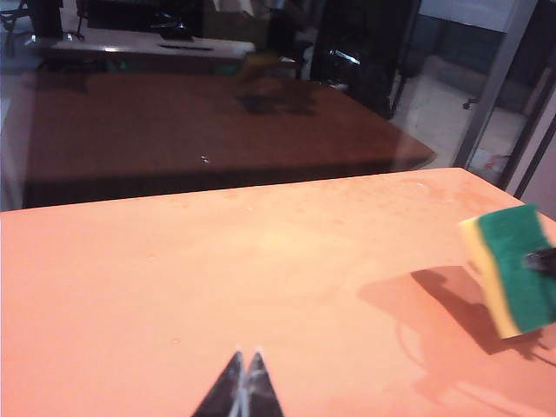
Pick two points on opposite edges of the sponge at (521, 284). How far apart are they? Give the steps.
True size: about 9.9 cm
Edge pixels: (498, 210), (536, 330)
Apparent size = sqrt((536 - 498)^2 + (330 - 210)^2) = 126 px
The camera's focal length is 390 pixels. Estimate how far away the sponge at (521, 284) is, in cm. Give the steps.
Depth = focal length * true size / apparent size = 390 * 9.9 / 126 = 30.6 cm
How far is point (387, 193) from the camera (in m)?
0.584
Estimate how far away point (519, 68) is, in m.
0.736
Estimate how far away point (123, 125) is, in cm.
65.5
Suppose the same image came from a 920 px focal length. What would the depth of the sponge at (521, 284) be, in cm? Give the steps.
Depth = focal length * true size / apparent size = 920 * 9.9 / 126 = 72.3 cm
